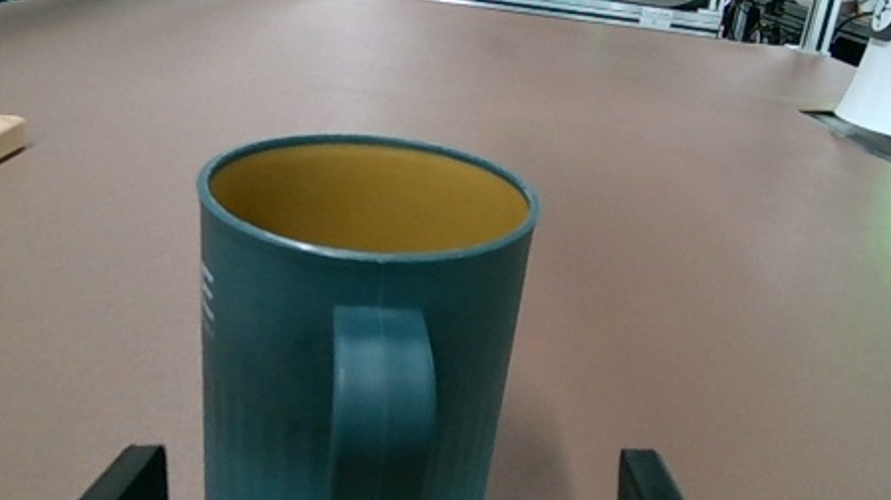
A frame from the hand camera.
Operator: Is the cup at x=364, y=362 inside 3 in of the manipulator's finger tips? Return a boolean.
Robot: True
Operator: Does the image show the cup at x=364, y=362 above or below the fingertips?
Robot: Above
